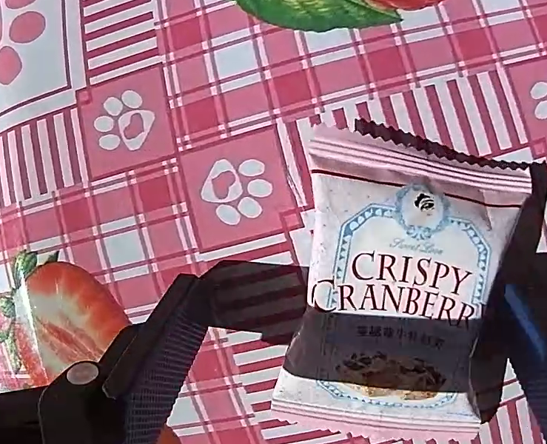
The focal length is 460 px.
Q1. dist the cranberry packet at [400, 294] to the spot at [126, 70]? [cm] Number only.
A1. 10.0

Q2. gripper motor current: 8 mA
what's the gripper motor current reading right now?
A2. 8 mA

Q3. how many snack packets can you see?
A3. just one

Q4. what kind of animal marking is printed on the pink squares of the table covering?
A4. white paw prints

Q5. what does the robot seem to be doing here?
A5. picking up a snack packet

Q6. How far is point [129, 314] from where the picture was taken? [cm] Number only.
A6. 13.1

